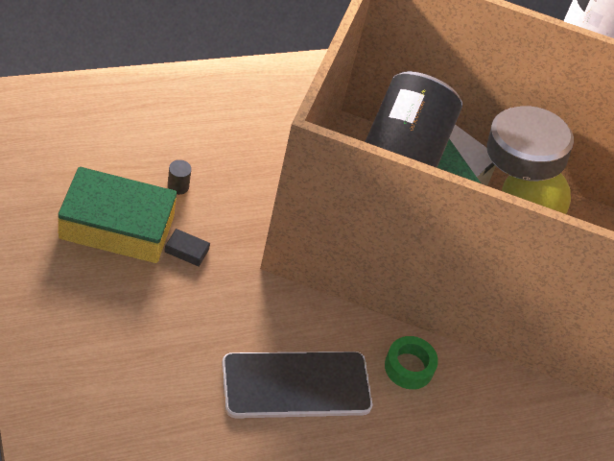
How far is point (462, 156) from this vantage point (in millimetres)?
1241

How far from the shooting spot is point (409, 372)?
113.7 cm

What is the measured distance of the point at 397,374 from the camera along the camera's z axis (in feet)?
3.728

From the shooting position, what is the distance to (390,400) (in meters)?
1.137

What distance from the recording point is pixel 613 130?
4.107 feet

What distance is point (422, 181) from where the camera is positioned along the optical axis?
1.036 meters

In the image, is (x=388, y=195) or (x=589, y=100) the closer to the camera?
(x=388, y=195)

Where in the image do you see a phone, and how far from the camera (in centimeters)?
(295, 384), 112.1 centimeters

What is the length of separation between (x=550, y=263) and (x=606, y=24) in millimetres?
446

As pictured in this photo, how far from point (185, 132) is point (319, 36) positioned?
1.321 m

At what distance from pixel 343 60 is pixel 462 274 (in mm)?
252

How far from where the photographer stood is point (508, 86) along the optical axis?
125.4cm

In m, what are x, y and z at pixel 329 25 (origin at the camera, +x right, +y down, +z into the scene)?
(0.050, -0.455, 2.604)

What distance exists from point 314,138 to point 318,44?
1554 millimetres

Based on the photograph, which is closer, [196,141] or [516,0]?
[196,141]

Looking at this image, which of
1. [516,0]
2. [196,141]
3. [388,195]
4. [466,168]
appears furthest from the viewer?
[516,0]

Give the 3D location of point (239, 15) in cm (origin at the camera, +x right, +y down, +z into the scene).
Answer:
(-14.9, -47.1, 257.7)

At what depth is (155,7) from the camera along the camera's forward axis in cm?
255.2
